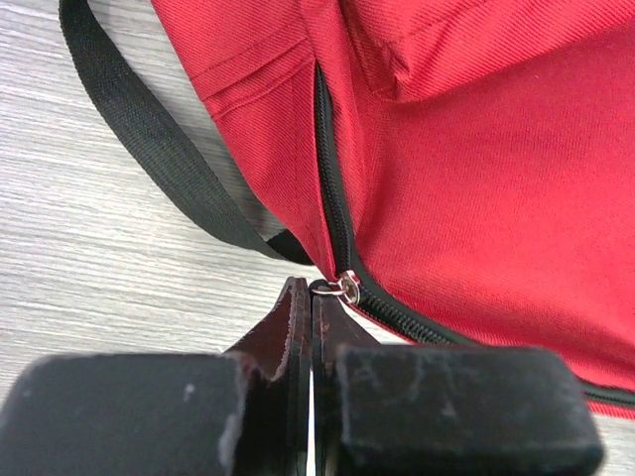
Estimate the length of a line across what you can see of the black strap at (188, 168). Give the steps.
True span ≈ 13.5 cm
Opposite edges: (61, 23), (263, 253)
Apparent span = √((263 - 61)² + (253 - 23)²) = 306 px
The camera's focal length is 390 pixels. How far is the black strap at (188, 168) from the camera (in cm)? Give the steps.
Distance from the camera = focal length × true span / apparent span = 390 × 13.5 / 306 = 17.2 cm
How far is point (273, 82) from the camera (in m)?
0.17
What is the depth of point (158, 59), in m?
0.18
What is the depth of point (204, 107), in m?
0.19
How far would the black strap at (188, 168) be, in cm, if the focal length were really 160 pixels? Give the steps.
Distance from the camera = focal length × true span / apparent span = 160 × 13.5 / 306 = 7.1 cm
